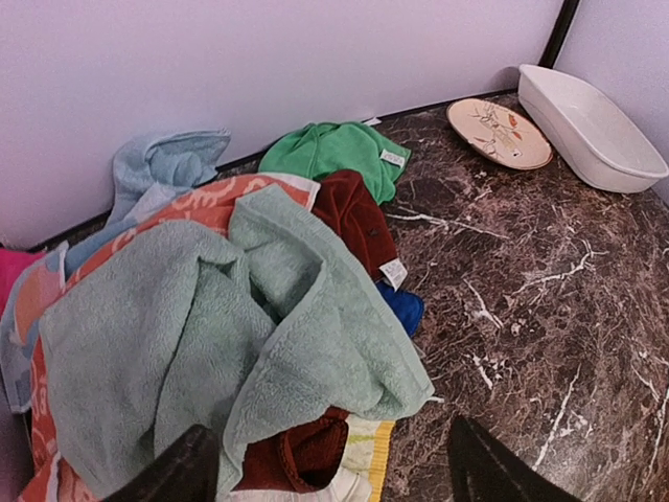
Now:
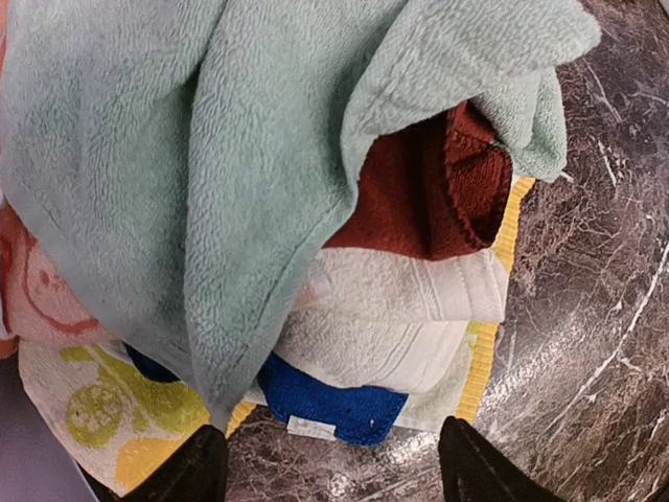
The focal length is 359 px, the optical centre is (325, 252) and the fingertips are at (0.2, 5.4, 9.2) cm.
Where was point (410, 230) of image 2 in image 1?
[281, 479]
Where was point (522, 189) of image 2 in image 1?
[388, 425]
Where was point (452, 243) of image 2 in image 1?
[300, 488]
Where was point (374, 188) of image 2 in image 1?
[256, 461]
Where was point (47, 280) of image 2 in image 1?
[88, 497]
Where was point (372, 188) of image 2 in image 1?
[255, 461]
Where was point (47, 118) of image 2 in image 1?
[85, 432]
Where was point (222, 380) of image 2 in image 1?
out of view
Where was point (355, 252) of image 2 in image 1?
[254, 491]
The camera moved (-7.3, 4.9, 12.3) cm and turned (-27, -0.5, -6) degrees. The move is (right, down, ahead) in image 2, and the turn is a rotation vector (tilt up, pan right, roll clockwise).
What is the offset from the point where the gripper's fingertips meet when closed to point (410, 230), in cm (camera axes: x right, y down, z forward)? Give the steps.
Match in image 1: (281, 479)
Lens distortion: too large to triangulate
Depth ≈ 13.7 cm
Right of the camera = (x - centre x) × depth / focal length = (410 - 325) × 13.7 / 359 = 3.2 cm
Down from the camera = (y - centre y) × depth / focal length = (230 - 252) × 13.7 / 359 = -0.8 cm
Offset = (right, down, depth) - fingertips = (3.2, -0.8, 13.7) - (0.2, 5.4, 9.2) = (3.0, -6.2, 4.5) cm
Between the fingers? no
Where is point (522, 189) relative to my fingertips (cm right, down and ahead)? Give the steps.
Match in image 1: (388, 425)
Lens distortion: too large to triangulate
Depth ≈ 19.4 cm
Right of the camera ≈ 12.0 cm
Down from the camera ≈ -3.8 cm
Offset = (right, down, depth) - fingertips = (12.0, -3.8, 19.4) - (0.2, 5.4, 9.2) = (11.8, -9.2, 10.2) cm
Between the fingers? no
